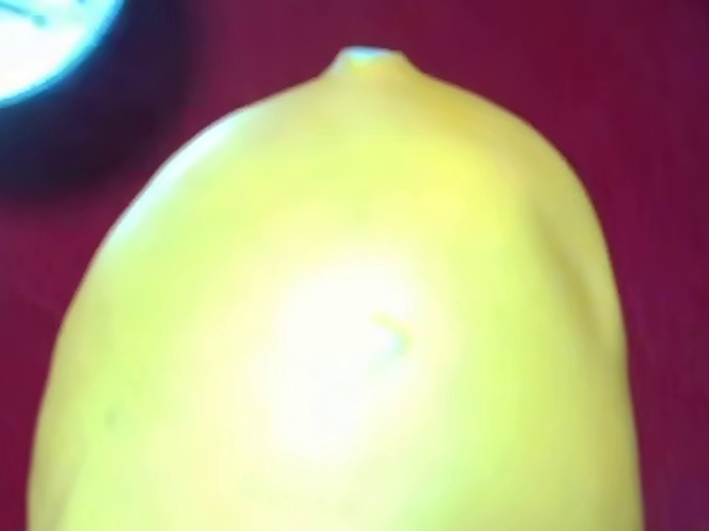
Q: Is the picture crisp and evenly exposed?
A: No, it looks soft and blurry, with an overexposed glare in the middle.
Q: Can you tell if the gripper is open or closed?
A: No, no gripper fingers are visible in this photo, so I can't tell.
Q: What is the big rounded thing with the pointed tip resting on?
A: a dark red surface
Q: Compare the depth of the point at x=120, y=78 and the fruit at x=339, y=462. Which is farther?
A: the point at x=120, y=78
